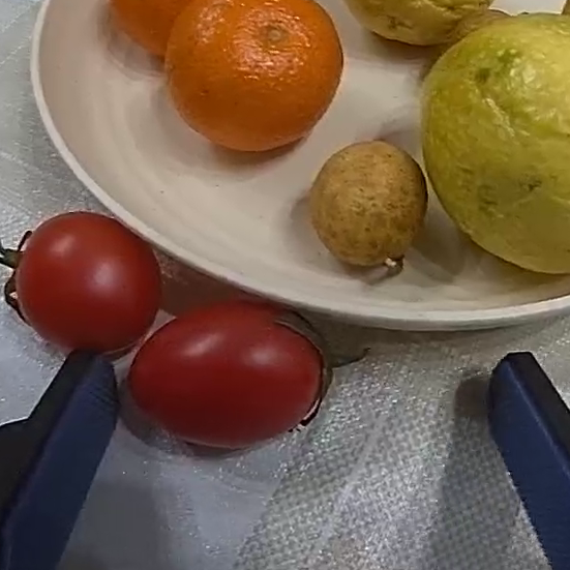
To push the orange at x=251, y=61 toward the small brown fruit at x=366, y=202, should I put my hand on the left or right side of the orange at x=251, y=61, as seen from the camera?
Left
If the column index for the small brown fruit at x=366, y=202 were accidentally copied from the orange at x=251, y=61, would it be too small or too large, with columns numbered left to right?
Too small
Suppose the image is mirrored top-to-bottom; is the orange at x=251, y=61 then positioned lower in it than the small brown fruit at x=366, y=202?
Yes
